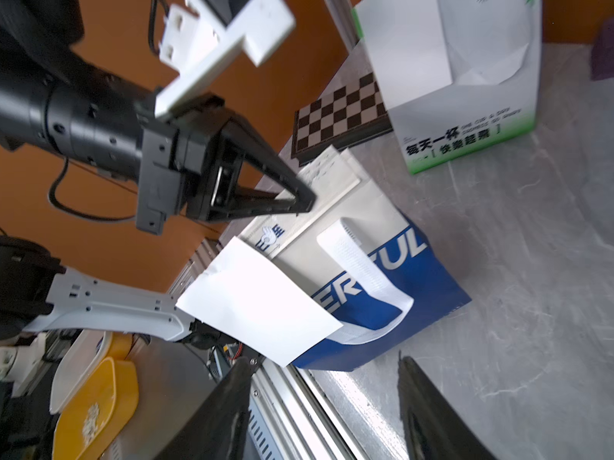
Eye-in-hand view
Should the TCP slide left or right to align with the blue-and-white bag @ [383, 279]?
Right

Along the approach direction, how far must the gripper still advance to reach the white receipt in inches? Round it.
5 in

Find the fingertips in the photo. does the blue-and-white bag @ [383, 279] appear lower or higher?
Higher

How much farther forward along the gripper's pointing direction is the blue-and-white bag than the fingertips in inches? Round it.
5 in

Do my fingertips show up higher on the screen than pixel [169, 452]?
Yes

